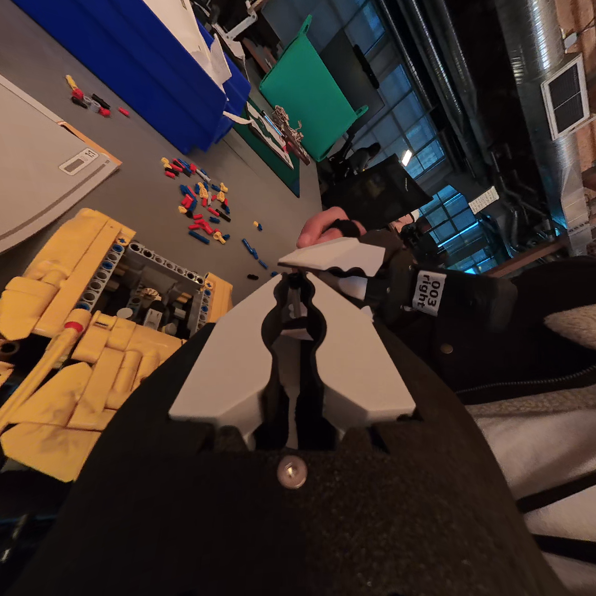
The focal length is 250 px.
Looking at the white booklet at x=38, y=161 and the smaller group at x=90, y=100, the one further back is the smaller group.
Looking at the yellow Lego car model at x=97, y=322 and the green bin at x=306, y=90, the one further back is the green bin.
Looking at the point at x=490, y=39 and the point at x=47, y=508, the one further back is the point at x=490, y=39.
